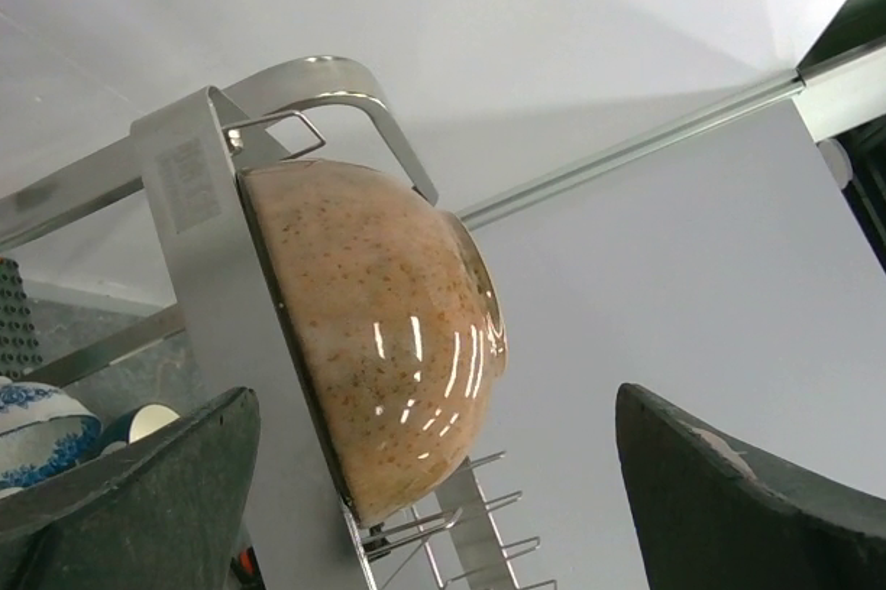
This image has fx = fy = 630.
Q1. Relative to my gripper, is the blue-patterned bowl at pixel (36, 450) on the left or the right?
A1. Left

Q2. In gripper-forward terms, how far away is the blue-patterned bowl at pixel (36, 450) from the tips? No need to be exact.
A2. 13 centimetres

